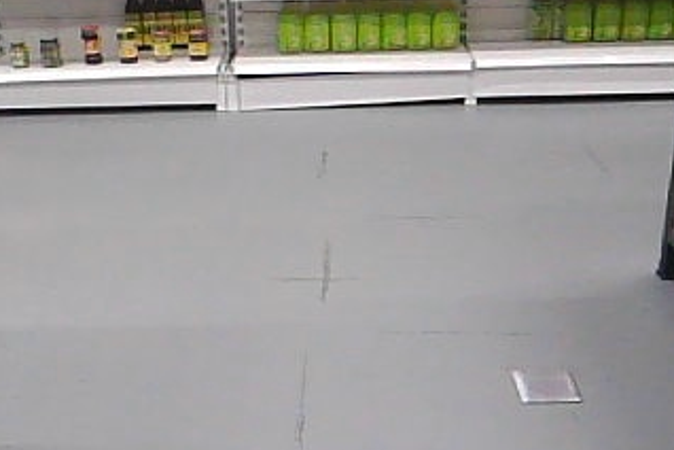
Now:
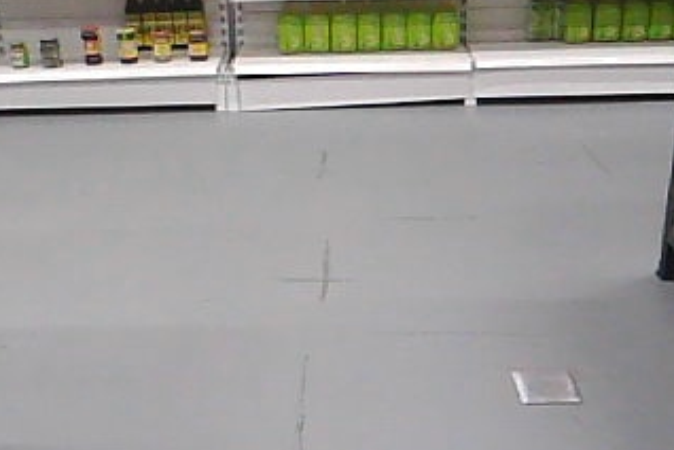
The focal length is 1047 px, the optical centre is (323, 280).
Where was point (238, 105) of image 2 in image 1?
[238, 104]
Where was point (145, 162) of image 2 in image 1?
[145, 162]
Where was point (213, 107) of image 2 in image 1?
[213, 106]
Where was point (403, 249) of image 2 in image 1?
[403, 249]
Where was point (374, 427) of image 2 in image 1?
[374, 427]
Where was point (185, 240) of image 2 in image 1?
[185, 240]
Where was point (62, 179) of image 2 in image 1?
[62, 179]
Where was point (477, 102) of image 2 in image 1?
[477, 102]
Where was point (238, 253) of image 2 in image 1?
[238, 253]
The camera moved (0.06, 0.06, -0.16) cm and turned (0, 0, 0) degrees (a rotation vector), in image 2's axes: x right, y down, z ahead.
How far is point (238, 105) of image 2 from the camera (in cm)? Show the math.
In image 1: (238, 104)
Lens distortion: small
Without the rotation = (238, 104) rotated by (0, 0, 0) degrees = (238, 104)
Shift in y = 104 - 105 = -1 px, too small to triangulate
Estimated depth ≈ 396.1 cm
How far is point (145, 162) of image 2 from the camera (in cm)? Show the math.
In image 1: (145, 162)
Lens distortion: small
Without the rotation = (145, 162) rotated by (0, 0, 0) degrees = (145, 162)
Shift in x = 145 - 145 = 0 px, too small to triangulate
Estimated depth ≈ 341.6 cm
